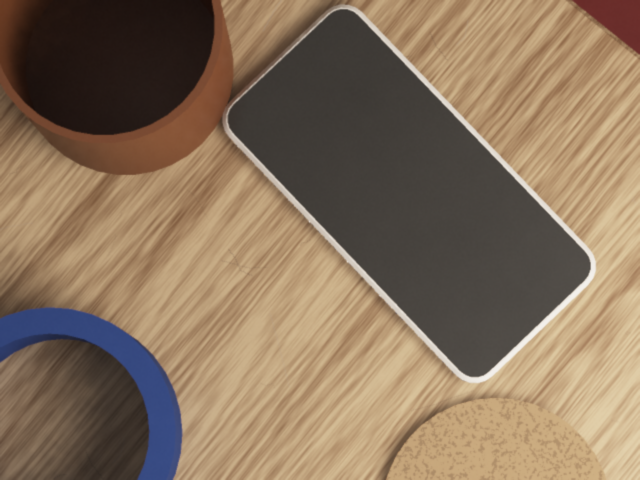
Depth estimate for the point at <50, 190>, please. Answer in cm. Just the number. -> 109.5
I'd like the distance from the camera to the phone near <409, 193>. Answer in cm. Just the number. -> 108.7
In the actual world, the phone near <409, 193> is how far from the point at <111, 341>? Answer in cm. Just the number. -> 13.7
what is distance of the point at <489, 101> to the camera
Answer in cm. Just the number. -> 109.8
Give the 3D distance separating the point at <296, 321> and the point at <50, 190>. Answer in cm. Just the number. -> 11.2
